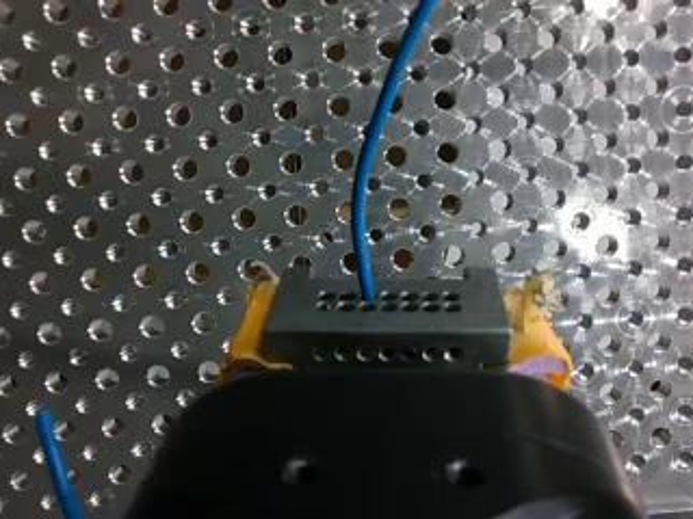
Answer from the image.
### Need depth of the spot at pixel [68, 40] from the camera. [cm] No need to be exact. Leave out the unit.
25

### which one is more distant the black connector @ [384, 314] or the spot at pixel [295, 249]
spot at pixel [295, 249]

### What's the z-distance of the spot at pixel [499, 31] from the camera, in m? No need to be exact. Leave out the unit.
0.25

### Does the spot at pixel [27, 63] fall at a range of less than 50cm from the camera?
Yes.

